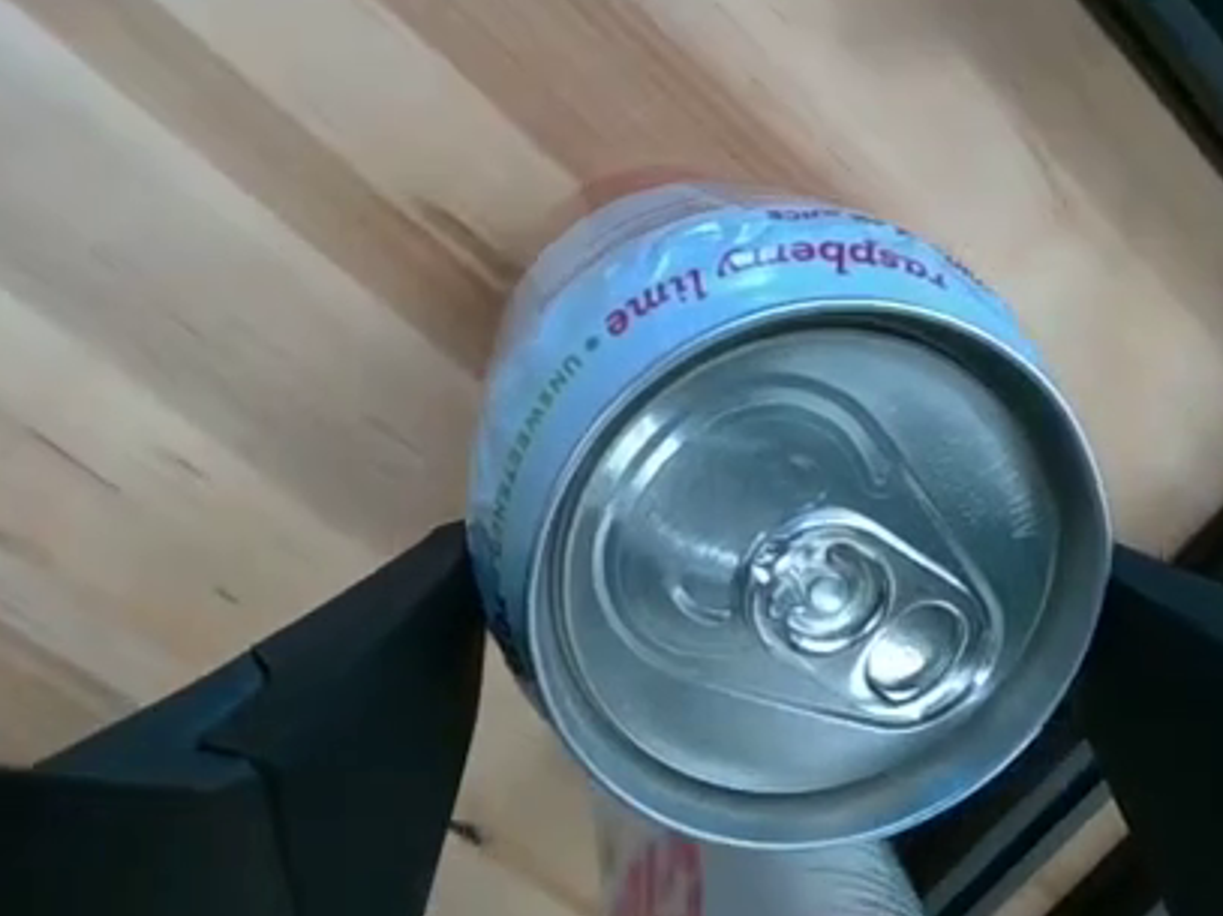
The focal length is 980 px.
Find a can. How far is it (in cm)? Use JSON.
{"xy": [791, 515], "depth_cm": 9.0}
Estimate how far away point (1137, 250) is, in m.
0.217
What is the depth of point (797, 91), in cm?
19.5
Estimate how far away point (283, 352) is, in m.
0.193
